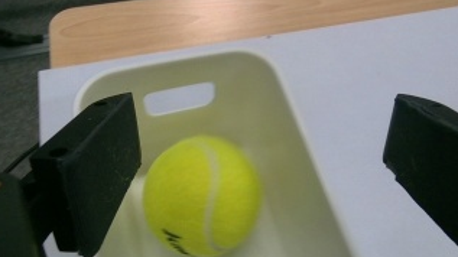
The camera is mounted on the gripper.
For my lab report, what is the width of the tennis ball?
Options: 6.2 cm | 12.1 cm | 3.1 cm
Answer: 6.2 cm
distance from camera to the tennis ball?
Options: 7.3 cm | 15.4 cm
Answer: 15.4 cm
